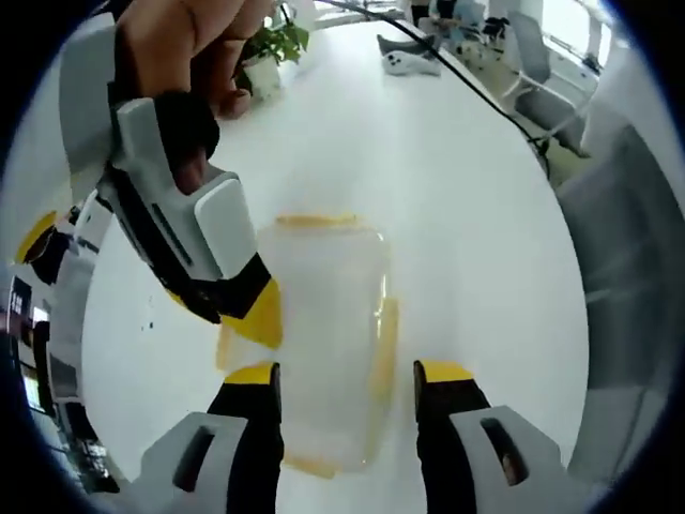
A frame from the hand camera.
is the camera less than 110 millimetres away from the wide white table at (450, 182)
No.
Where along the depth axis is point (535, 282), counting from the camera? Use millimetres. Roughly is fine. Reply in plain English.
Around 173 millimetres.
What is the depth value of the yellow latch at (382, 348)? Use millimetres. Roughly is fine. Reply in plain English.
Roughly 184 millimetres from the viewpoint.
In this picture, how far from the camera is point (439, 212)? Use millimetres. Roughly is fine. Reply in plain English.
Looks like 226 millimetres.
Tell me whether point (328, 380) is closer to the camera than point (489, 190).
Yes.
Can you tell how far point (513, 174) is from the camera? Use millimetres. Roughly is fine. Reply in plain English.
Approximately 227 millimetres.
